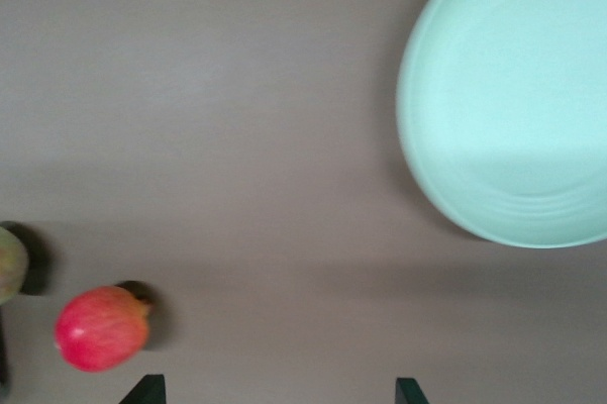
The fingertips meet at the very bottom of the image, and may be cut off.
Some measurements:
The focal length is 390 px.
1. Ignoring left-right and up-down, how far ahead of the fingers along the approach axis is the green plate @ (518, 121)?
15.0 centimeters
2. fingertips to the pomegranate @ (102, 328), forward component along the approach axis only?
17.2 centimeters
3. Where do I need to move, side to side and up and down, to be pointing at the green plate @ (518, 121)?
right by 17.3 centimeters and up by 13.7 centimeters
